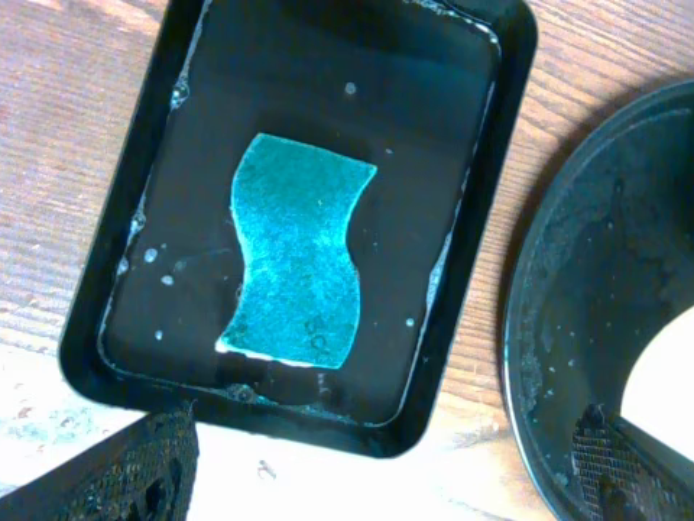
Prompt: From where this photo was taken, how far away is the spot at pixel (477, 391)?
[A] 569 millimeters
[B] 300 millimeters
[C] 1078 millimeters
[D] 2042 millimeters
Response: [B]

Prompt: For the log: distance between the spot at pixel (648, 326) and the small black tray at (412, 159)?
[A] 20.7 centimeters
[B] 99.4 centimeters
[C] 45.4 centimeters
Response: [A]

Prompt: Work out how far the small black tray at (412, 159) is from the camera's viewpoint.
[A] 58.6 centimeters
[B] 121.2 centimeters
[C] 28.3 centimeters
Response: [C]

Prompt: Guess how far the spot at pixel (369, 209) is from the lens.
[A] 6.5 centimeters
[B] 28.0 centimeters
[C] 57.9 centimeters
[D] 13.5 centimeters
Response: [B]

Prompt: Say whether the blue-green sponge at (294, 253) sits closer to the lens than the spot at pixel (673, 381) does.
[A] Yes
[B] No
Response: [A]

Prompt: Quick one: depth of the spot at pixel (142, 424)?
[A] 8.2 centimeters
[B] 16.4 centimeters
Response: [A]

